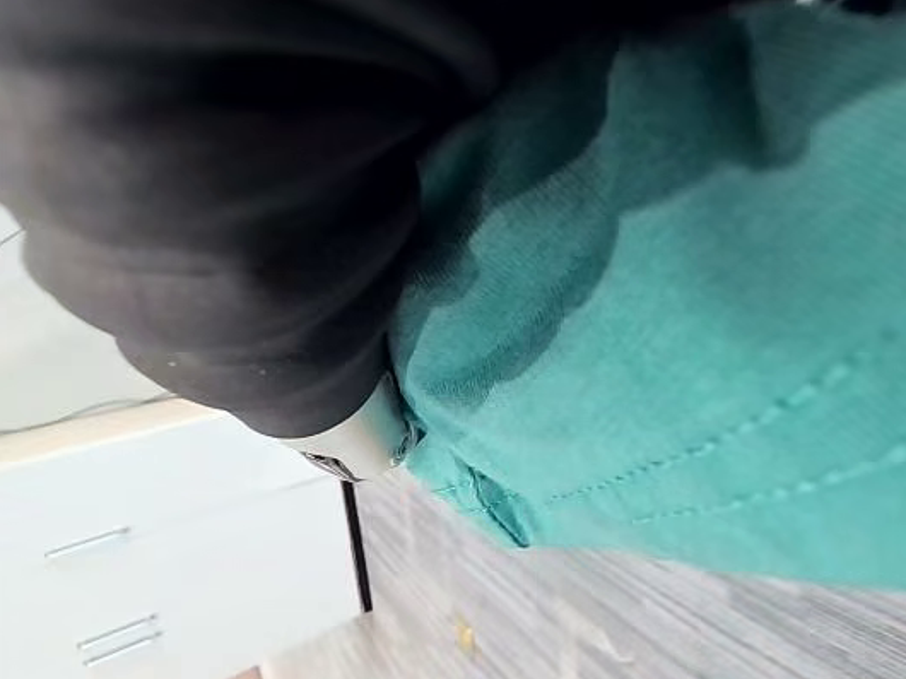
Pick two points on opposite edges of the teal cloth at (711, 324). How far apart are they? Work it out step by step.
True size: about 8.1 cm
Edges: (711, 17), (711, 566)
Size in the image = 566 - 17 = 549 px
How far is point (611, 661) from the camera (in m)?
1.008
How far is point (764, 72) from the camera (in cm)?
6.2
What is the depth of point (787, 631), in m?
0.689
